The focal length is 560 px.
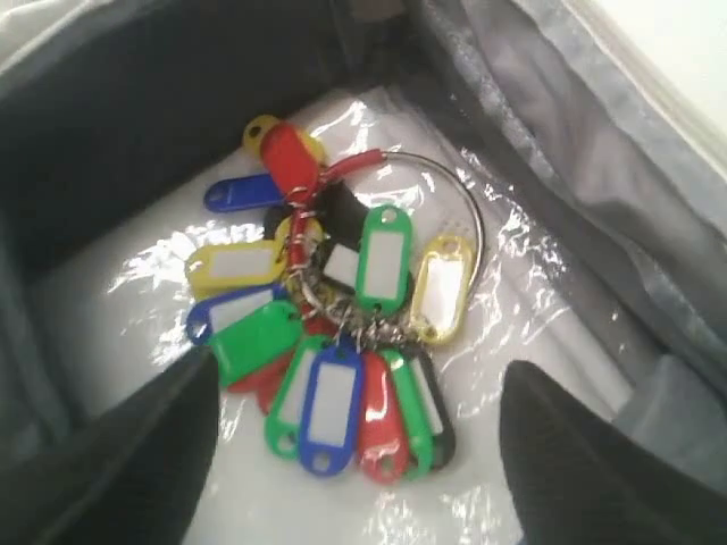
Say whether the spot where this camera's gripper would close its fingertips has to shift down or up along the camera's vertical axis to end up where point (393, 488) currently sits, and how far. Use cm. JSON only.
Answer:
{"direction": "down", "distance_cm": 6.3}

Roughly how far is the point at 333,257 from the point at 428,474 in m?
0.10

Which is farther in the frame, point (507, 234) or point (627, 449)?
point (507, 234)

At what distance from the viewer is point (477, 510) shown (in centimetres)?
21.8

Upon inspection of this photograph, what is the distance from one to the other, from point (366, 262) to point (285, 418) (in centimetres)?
7.3

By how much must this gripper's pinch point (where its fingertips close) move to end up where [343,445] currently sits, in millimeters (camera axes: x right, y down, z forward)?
(-6, 41, 90)

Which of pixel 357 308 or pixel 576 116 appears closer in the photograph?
pixel 576 116

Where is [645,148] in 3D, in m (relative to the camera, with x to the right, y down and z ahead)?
(0.083, -0.030, 0.165)

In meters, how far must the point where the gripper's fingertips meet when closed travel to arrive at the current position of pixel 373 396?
0.10

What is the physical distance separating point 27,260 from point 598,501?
267mm

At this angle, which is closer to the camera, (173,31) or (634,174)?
(634,174)

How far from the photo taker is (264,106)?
0.931 ft

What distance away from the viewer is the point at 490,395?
23.1cm

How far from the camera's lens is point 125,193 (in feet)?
0.89

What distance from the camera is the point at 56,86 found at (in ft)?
0.71

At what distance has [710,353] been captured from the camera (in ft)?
0.55

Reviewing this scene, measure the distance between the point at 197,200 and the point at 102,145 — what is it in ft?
0.17

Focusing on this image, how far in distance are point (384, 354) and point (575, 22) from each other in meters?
0.14

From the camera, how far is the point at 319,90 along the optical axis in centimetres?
29.6

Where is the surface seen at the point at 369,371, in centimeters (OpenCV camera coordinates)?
(0.3, 4.9, 22.4)

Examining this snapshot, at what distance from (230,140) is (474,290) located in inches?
5.68

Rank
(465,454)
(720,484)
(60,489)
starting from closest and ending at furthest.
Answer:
(60,489) → (720,484) → (465,454)

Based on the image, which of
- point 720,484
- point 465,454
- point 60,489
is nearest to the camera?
point 60,489

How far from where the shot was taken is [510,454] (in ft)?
0.36

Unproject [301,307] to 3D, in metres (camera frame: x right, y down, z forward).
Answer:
(-0.026, 0.025, 0.242)

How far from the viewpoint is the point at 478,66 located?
0.21 meters

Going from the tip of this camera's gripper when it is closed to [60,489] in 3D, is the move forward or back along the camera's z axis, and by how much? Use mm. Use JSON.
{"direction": "back", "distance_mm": 54}
